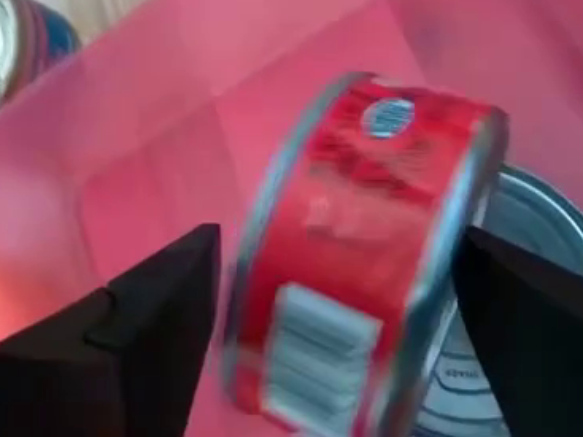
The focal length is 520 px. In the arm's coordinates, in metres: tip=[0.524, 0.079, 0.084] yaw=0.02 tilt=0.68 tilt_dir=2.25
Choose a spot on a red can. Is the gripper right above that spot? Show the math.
Red can: at (367, 250)
Spot straight below the gripper: (337, 243)
Error right in the image ~ 0.013 m
Error up in the image ~ 0.000 m
Image right, in the arm's axes = (cos(yaw), sin(yaw)) = (cos(0.02), sin(0.02)) = (1.000, 0.020)
Image up, in the arm's axes = (-sin(yaw), cos(yaw)) = (-0.020, 1.000)
Move = error right * image right + error up * image up = 0.013 * (1.000, 0.020) + 0.000 * (-0.020, 1.000) = (0.013, 0.000) m
New position = tip + move = (0.524, 0.079) + (0.013, 0.000) = (0.537, 0.079) m
Length of the move = sqrt(0.013**2 + 0.000**2) = 0.013 m
Lined up (within 0.02 m)? 0.013 < 0.02, so yes
